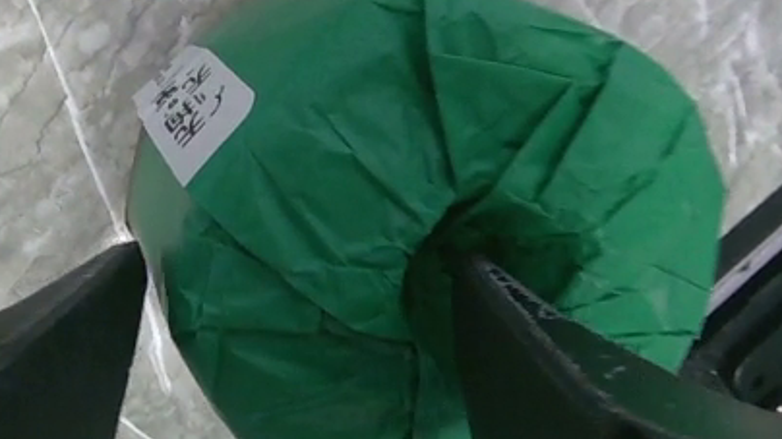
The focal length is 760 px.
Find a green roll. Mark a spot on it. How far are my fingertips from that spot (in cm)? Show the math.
Where the fingertips would meet: pixel (294, 267), depth ≈ 14.9 cm
Green roll: pixel (359, 132), depth ≈ 12.6 cm
Ahead = object depth − fingertip depth = 12.6 − 14.9 = -2.3 cm
Right of the fingertips ≈ 1.2 cm
Down from the fingertips ≈ -2.5 cm
Distance = √(ahead² + right² + down²) = √((-2.3)² + 1.2² + (-2.5)²) = 3.6 cm
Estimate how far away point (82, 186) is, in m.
0.224
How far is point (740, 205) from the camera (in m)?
0.300
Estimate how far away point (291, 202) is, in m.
0.126
